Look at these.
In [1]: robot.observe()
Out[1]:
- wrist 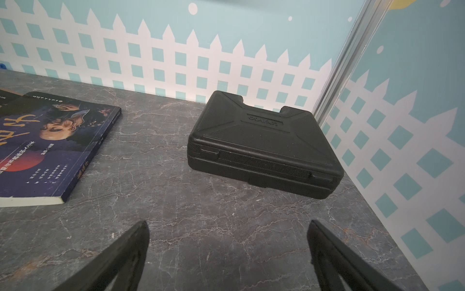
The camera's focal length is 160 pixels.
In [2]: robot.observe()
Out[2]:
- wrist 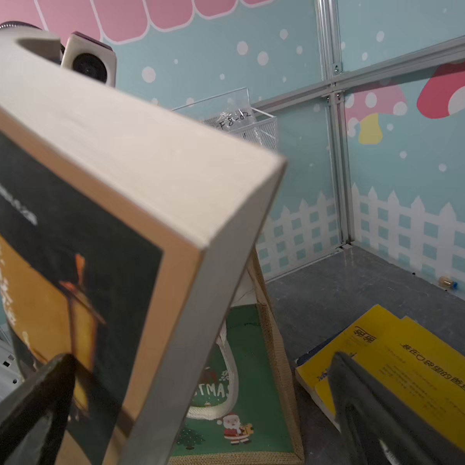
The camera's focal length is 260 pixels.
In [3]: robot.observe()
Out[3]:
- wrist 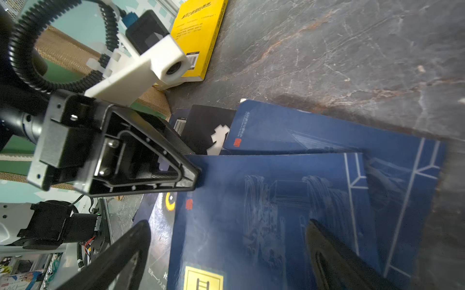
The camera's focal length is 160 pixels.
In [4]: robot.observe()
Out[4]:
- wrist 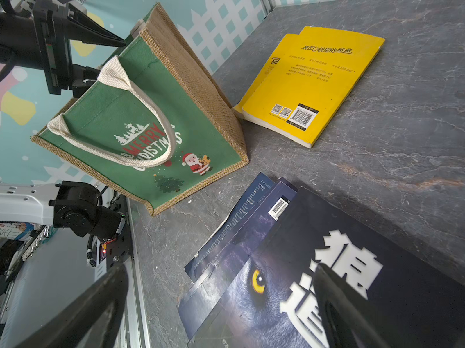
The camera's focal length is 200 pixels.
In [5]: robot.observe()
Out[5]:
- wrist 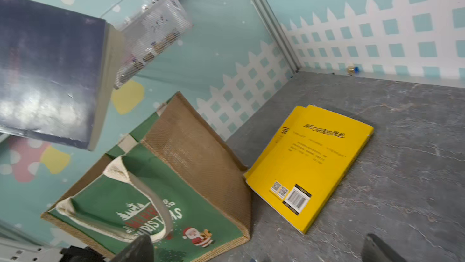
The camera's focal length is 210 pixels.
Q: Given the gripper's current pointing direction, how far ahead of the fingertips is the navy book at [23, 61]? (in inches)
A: Approximately 6.4 inches.
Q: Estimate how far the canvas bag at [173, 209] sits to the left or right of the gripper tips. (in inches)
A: Around 5.7 inches to the left.
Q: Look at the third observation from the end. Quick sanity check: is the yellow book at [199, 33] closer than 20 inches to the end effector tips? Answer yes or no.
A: yes
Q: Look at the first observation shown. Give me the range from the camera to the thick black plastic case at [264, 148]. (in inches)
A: Looks like 9.4 inches.
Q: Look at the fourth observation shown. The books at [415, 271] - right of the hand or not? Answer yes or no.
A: yes
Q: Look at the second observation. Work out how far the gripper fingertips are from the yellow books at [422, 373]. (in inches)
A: 17.3 inches in a straight line.
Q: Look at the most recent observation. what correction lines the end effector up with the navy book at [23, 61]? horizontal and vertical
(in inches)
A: It needs 9.7 inches to the left and 1.9 inches up.
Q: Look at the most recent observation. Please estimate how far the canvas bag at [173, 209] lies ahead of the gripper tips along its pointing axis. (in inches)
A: Roughly 8.0 inches.
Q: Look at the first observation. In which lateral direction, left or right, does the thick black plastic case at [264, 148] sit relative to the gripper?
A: Right, that's it.
